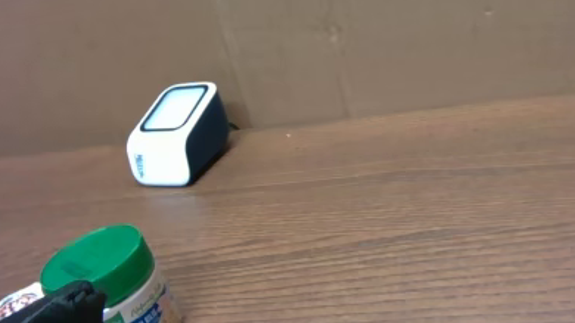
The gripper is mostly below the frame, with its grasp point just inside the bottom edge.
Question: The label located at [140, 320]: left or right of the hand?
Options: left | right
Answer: left

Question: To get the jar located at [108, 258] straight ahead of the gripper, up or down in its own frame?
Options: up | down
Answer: down

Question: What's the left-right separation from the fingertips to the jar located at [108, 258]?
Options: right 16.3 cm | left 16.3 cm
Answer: left 16.3 cm

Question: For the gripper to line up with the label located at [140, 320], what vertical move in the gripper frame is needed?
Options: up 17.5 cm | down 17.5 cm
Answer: down 17.5 cm

